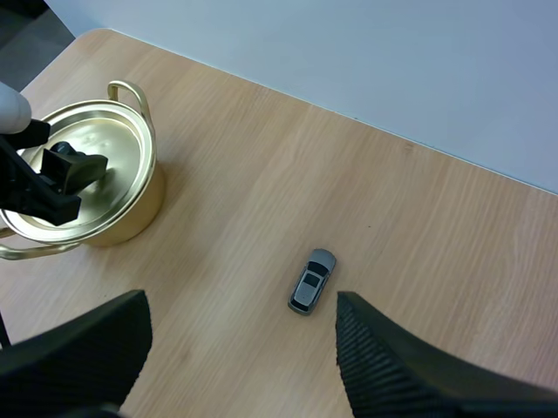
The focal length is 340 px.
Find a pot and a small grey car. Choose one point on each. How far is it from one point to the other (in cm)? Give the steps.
Pot: at (120, 204), depth: about 32.7 cm
Small grey car: at (320, 265), depth: about 33.1 cm
Difference across the image: about 20.3 cm
Depth difference = 33.1 - 32.7 = 0.4 cm
Straight-line distance = sqrt(difference across the image^2 + depth difference^2) = sqrt(20.3^2 + 0.4^2) = 20.3 cm
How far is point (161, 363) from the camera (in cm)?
33.0
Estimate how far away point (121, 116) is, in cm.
36.8
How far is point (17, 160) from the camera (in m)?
0.245
